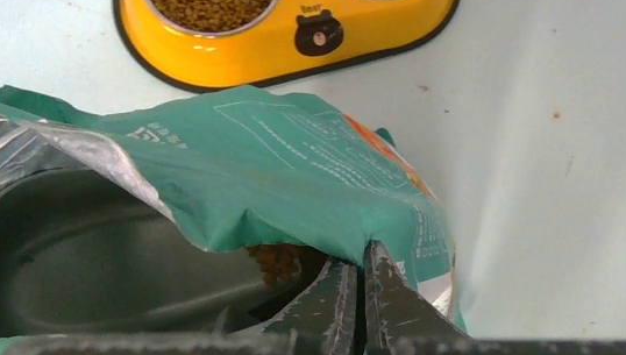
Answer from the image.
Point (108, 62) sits 53.1 cm from the camera.
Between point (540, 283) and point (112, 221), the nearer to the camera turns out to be point (112, 221).
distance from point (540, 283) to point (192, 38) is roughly 42.1 cm
